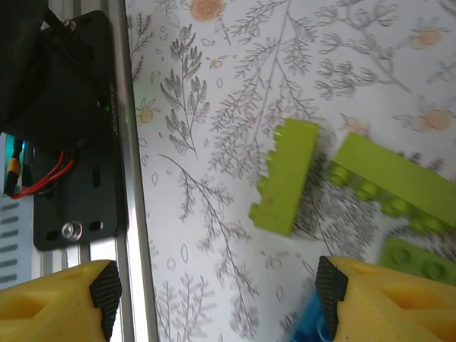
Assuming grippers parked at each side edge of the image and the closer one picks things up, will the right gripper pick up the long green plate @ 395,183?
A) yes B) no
A) yes

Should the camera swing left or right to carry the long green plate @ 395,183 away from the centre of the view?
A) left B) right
A) left

